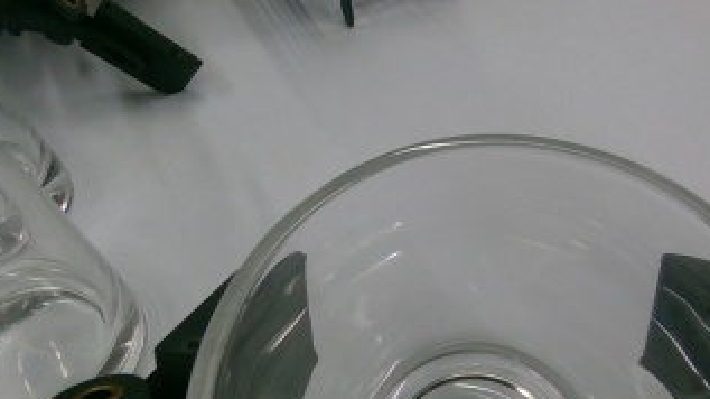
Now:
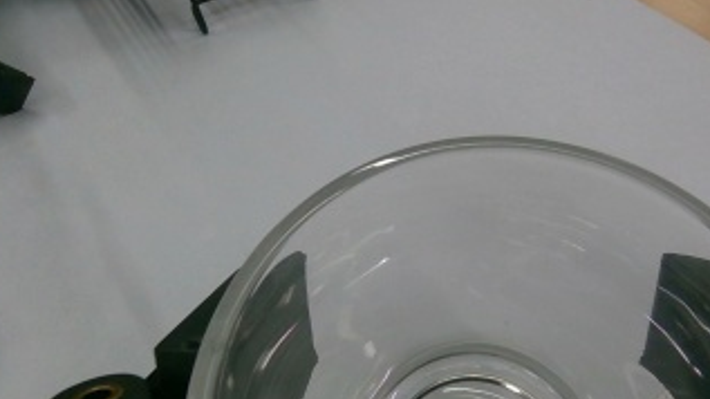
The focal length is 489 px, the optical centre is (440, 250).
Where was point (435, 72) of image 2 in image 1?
[580, 80]
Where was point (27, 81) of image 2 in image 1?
[196, 64]
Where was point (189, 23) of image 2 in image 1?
[335, 15]
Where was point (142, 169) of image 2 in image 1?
[297, 154]
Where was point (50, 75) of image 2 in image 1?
[208, 58]
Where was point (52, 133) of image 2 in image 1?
[212, 113]
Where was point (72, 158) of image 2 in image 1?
[231, 138]
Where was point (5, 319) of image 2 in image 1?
[179, 289]
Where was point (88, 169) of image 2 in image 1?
[246, 150]
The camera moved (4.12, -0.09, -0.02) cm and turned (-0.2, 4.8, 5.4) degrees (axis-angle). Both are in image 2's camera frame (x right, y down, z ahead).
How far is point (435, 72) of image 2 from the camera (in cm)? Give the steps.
Match in image 1: (580, 80)
Lens distortion: small
Without the rotation = (580, 80) rotated by (0.2, -4.8, -5.4) degrees = (521, 71)
Disparity in x = 521 - 435 = 86 px
Pixels from centre = 521 - 440 = 81 px
Depth = (focal length * move right - pixels from centre * move ahead) / disparity = (489 * 4.12 - 81 * (-0.02)) / 86 = (2014.68 - (-1.62)) / 86 = 2016.3 / 86 = 23.4 cm
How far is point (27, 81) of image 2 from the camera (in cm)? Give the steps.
Match in image 1: (196, 64)
Lens distortion: small
Without the rotation = (196, 64) rotated by (0.2, -4.8, -5.4) degrees = (124, 80)
Disparity in x = 124 - 27 = 97 px
Pixels from centre = 124 - 440 = -316 px
Depth = (focal length * move right - pixels from centre * move ahead) / disparity = (489 * 4.12 - (-316) * (-0.02)) / 97 = (2014.68 - 6.32) / 97 = 2008.36 / 97 = 20.7 cm
